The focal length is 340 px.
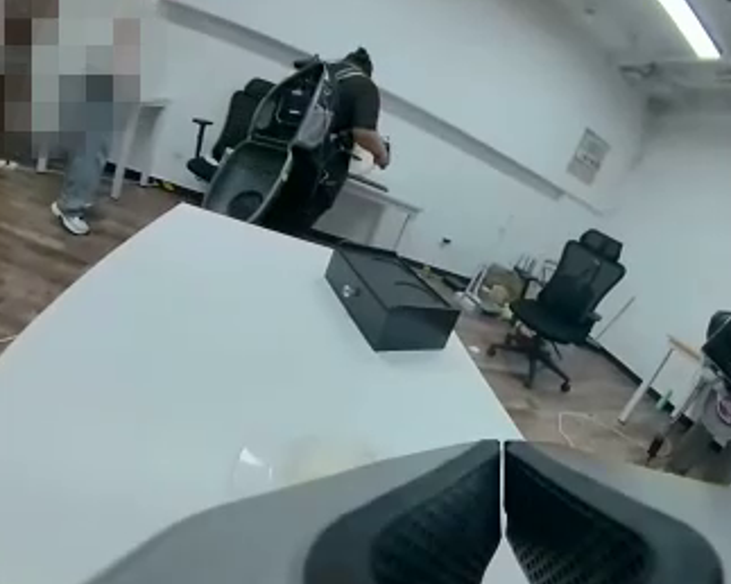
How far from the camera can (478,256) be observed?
348.5 cm

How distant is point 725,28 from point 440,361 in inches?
140.58

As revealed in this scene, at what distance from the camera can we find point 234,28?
240.0cm

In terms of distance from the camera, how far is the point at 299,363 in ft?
1.43

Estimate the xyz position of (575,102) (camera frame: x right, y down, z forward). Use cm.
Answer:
(200.0, -198.4, 272.3)

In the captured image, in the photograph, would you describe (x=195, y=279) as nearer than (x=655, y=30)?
Yes

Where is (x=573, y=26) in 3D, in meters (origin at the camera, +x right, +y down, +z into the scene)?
(1.790, -2.659, 2.353)

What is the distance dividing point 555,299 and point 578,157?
1961mm

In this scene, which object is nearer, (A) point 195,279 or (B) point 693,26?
(A) point 195,279

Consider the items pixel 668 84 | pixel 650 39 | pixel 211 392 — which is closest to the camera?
pixel 211 392

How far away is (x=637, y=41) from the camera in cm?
208.9

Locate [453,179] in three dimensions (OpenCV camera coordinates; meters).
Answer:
(0.788, -1.072, 3.083)

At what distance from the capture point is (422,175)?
120.51 inches

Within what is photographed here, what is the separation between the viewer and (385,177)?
3.05 meters

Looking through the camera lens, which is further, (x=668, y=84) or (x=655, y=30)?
(x=668, y=84)

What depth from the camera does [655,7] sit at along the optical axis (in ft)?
5.29

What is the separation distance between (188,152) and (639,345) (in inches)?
178.13

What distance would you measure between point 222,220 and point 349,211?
245.8 centimetres

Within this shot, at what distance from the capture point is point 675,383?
2117 millimetres

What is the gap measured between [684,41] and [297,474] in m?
3.91

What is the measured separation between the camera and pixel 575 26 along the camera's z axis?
235.3 cm

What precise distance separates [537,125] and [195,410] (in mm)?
3527

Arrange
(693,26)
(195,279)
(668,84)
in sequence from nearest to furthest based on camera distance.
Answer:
(195,279) < (693,26) < (668,84)
